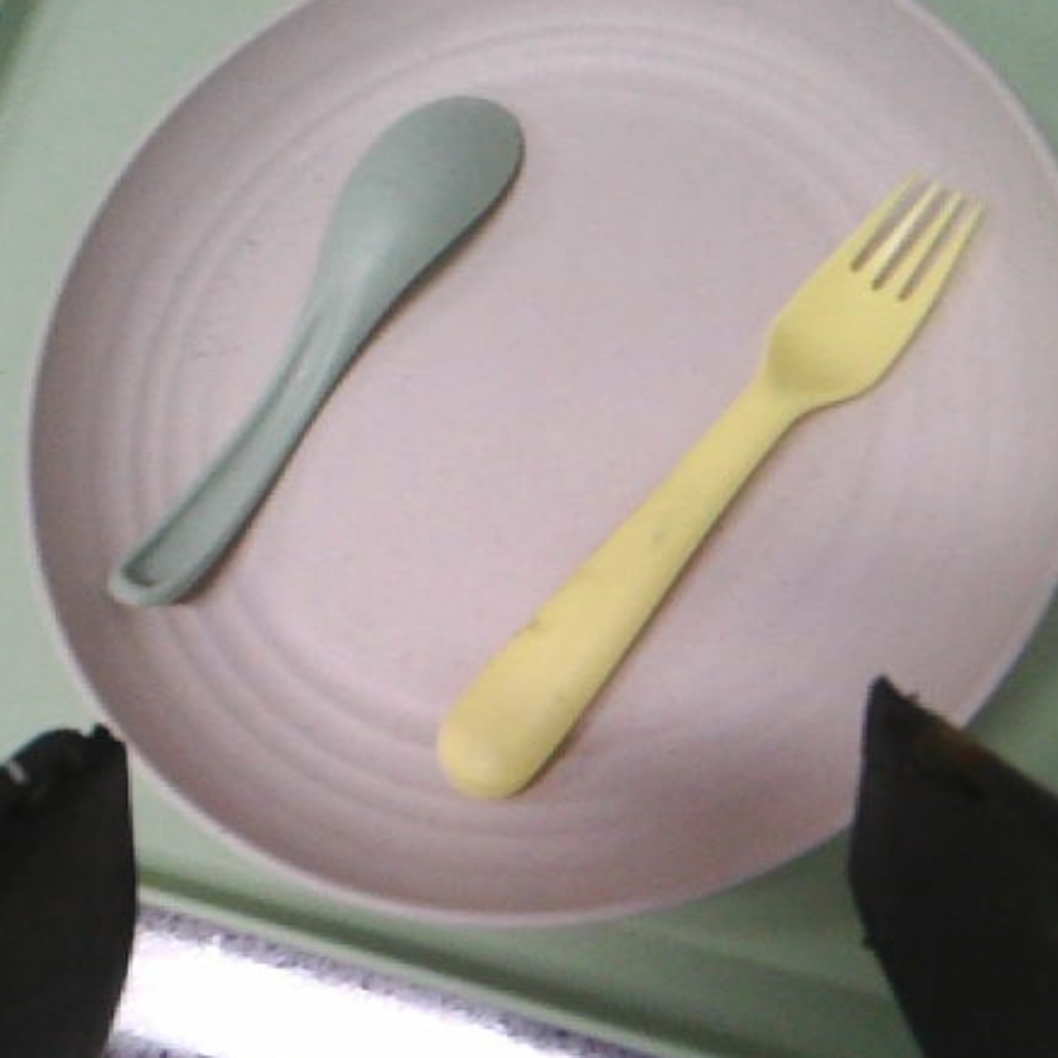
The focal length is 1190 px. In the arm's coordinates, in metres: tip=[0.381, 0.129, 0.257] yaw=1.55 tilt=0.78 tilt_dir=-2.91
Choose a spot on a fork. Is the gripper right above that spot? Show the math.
Fork: pixel (863, 305)
Where the gripper would land: (639, 882)
Error right in the image ≈ 0.055 m
Error up in the image ≈ 0.117 m
Image right, in the arm's axes = (cos(yaw), sin(yaw)) = (cos(1.55), sin(1.55)) = (0.021, 1.000)
Image up, in the arm's axes = (-sin(yaw), cos(yaw)) = (-1.000, 0.021)
Move = error right × image right + error up × image up = 0.055 × (0.021, 1.000) + 0.117 × (-1.000, 0.021) = (-0.116, 0.057) m
Goal = tip + move = (0.381, 0.129) + (-0.116, 0.057) = (0.265, 0.186) m
Length of the move = √((-0.116)² + 0.057²) = 0.129 m
Lined up (within 0.02 m)? 0.129 ≥ 0.02, so no
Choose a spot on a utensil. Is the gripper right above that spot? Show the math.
Utensil: pixel (438, 170)
Where the gripper would land: (639, 882)
Error right in the image ≈ -0.036 m
Error up in the image ≈ 0.161 m
Image right, in the arm's axes = (cos(yaw), sin(yaw)) = (cos(1.55), sin(1.55)) = (0.021, 1.000)
Image up, in the arm's axes = (-sin(yaw), cos(yaw)) = (-1.000, 0.021)
Move = error right × image right + error up × image up = -0.036 × (0.021, 1.000) + 0.161 × (-1.000, 0.021) = (-0.162, -0.033) m
Goal = tip + move = (0.381, 0.129) + (-0.162, -0.033) = (0.219, 0.096) m
Length of the move = √((-0.162)² + (-0.033)²) = 0.165 m
Lined up (within 0.02 m)? 0.165 ≥ 0.02, so no
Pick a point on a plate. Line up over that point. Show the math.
Plate: pixel (723, 92)
Where the gripper would land: (639, 882)
Error right in the image ≈ 0.031 m
Error up in the image ≈ 0.177 m
Image right, in the arm's axes = (cos(yaw), sin(yaw)) = (cos(1.55), sin(1.55)) = (0.021, 1.000)
Image up, in the arm's axes = (-sin(yaw), cos(yaw)) = (-1.000, 0.021)
Move = error right × image right + error up × image up = 0.031 × (0.021, 1.000) + 0.177 × (-1.000, 0.021) = (-0.176, 0.035) m
Goal = tip + move = (0.381, 0.129) + (-0.176, 0.035) = (0.205, 0.164) m
Length of the move = √((-0.176)² + 0.035²) = 0.179 m
Lined up before moving (within 0.02 m)? 0.179 ≥ 0.02, so no
